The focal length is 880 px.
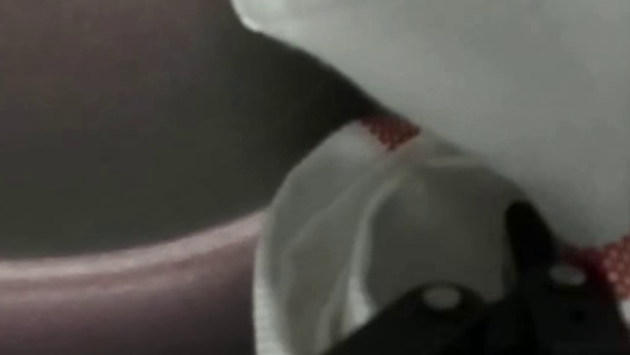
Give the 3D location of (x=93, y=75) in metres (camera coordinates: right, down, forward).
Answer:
(-0.048, -0.023, 0.202)

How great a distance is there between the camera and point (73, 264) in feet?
0.788

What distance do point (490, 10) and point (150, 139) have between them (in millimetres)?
103

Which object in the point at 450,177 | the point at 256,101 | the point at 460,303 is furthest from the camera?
the point at 256,101

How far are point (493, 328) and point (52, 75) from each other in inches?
4.77

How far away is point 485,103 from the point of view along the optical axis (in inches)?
5.62

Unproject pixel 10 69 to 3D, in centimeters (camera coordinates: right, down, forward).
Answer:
(-6.4, -2.3, 19.9)

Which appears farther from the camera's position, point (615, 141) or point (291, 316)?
point (291, 316)

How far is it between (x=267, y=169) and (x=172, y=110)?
0.029m

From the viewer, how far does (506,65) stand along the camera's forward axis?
0.461ft

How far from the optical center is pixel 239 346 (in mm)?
241

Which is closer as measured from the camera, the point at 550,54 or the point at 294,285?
the point at 550,54

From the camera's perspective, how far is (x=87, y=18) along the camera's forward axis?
192mm

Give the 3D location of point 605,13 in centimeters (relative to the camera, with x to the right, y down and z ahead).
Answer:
(4.6, -2.6, 13.4)

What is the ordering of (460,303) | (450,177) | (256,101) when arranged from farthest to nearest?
1. (256,101)
2. (450,177)
3. (460,303)

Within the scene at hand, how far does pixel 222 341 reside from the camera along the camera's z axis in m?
0.242

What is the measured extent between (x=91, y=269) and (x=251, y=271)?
0.133 ft

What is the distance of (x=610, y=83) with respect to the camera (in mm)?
135

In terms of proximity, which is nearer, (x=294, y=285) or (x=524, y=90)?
(x=524, y=90)

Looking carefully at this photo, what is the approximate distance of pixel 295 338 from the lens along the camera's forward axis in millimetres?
161

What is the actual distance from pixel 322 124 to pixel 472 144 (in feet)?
0.250

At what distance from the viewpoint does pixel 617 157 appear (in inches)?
5.35

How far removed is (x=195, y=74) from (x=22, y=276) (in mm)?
76
